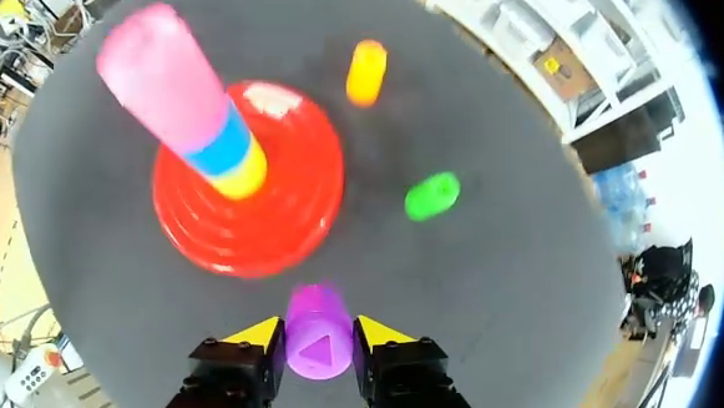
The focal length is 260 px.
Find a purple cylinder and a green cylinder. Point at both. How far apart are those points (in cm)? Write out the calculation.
Purple cylinder: at (319, 348), depth ≈ 9.0 cm
Green cylinder: at (433, 197), depth ≈ 18.4 cm
Offset in the image plane ≈ 10.4 cm
Depth offset = 18.4 - 9.0 = 9.4 cm
Straight-line distance = √(offset in the image plane² + depth offset²) = √(10.4² + 9.4²) = 14.0 cm
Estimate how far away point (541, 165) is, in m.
0.246
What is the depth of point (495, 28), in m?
0.861
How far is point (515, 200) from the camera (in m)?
0.238
